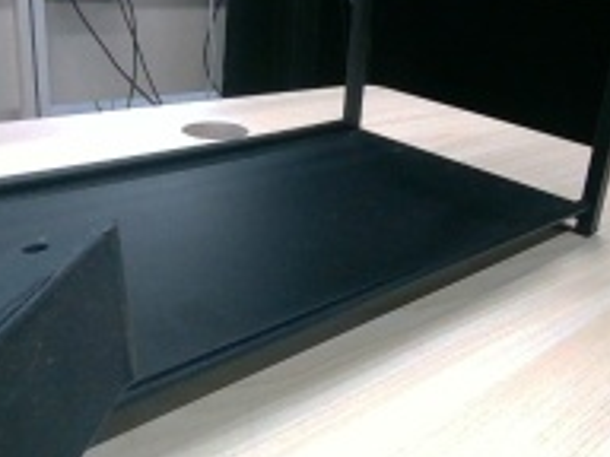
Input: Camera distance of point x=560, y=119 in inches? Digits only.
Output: 46
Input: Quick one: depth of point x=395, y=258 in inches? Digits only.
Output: 13
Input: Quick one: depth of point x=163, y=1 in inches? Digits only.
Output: 70
